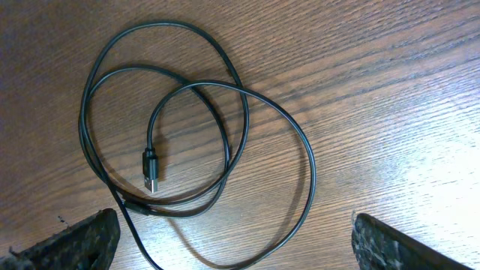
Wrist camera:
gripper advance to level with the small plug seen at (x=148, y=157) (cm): 8
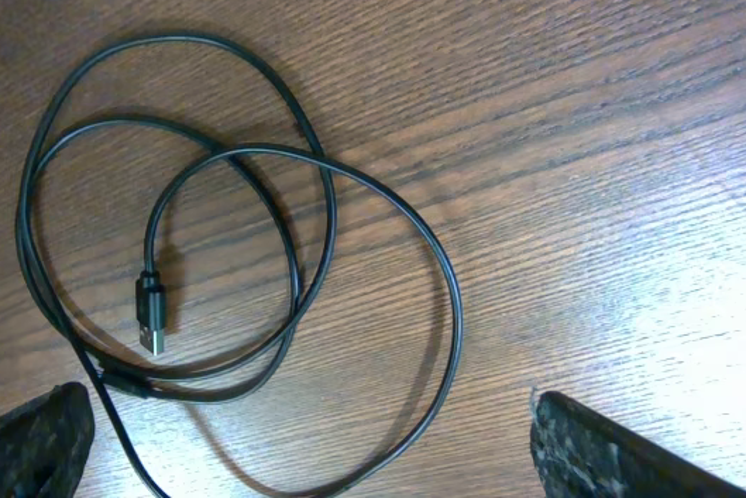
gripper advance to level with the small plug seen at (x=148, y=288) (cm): 8
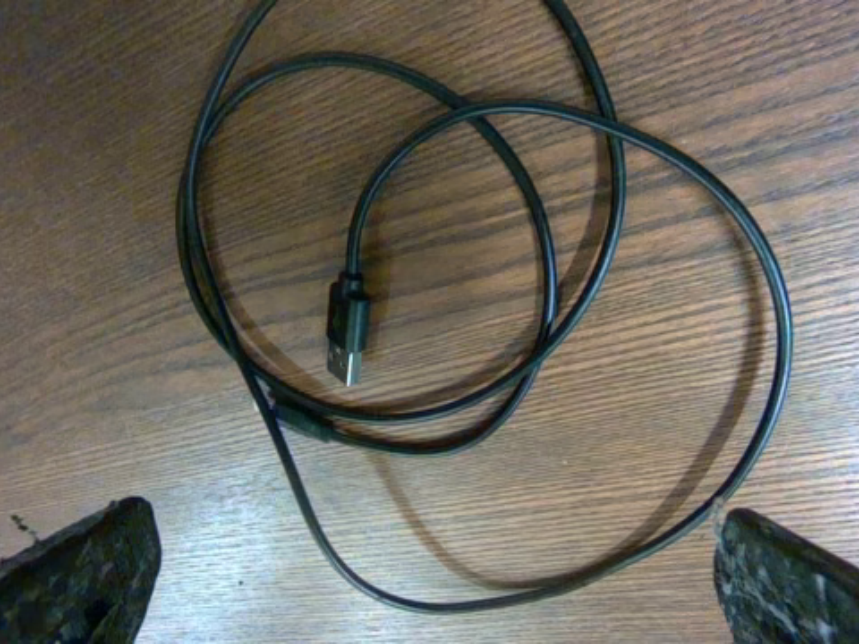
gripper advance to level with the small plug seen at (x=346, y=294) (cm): 8
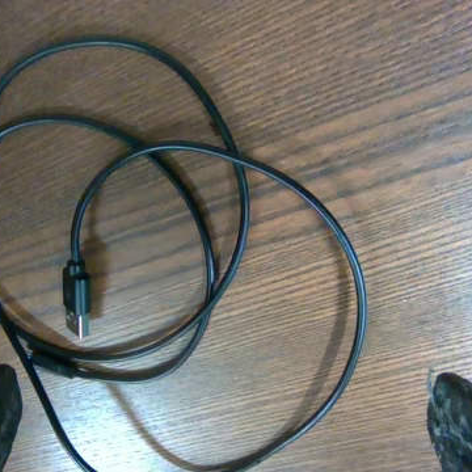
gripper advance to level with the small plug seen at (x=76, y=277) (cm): 8
